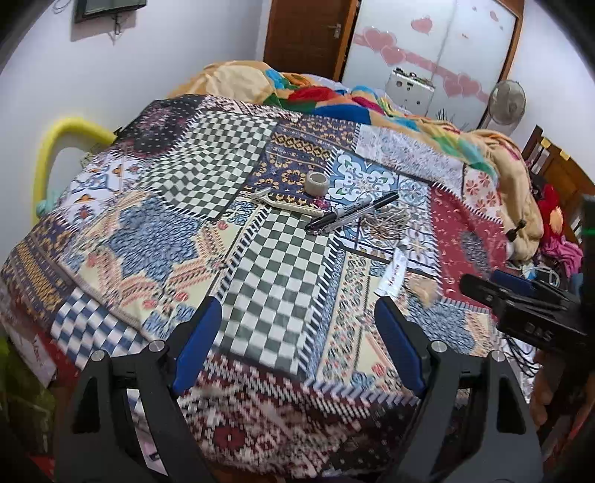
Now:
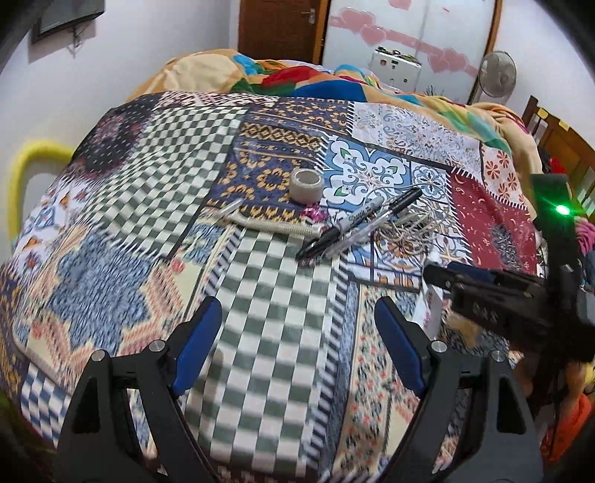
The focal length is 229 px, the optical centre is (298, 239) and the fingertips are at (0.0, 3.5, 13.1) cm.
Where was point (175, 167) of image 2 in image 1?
[218, 158]
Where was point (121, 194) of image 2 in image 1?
[176, 172]
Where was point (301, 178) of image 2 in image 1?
[313, 178]
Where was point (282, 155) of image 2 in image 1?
[301, 160]
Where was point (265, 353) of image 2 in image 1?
[279, 283]
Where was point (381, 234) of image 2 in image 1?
[366, 222]
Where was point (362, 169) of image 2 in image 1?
[359, 177]
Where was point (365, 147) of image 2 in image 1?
[364, 161]
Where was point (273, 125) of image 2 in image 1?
[296, 137]
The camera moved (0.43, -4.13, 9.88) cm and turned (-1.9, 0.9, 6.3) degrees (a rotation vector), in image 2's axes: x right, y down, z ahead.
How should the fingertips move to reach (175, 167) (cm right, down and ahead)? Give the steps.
Same point in image 1: (218, 158)
Lens distortion: too large to triangulate
Depth by eye ≈ 27.1 cm
Right of the camera ≈ -16.8 cm
Down from the camera ≈ -10.0 cm
From the fingertips = (right, down, depth) - fingertips = (-16.8, -10.0, 27.1) - (0.0, 3.5, 13.1) = (-16.8, -13.5, 14.0) cm
Between the fingers? no
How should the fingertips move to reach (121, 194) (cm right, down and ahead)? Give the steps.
Same point in image 1: (176, 172)
Lens distortion: too large to triangulate
Depth by eye ≈ 23.0 cm
Right of the camera ≈ -23.2 cm
Down from the camera ≈ -5.9 cm
From the fingertips = (right, down, depth) - fingertips = (-23.2, -5.9, 23.0) - (0.0, 3.5, 13.1) = (-23.2, -9.4, 9.9) cm
Between the fingers? no
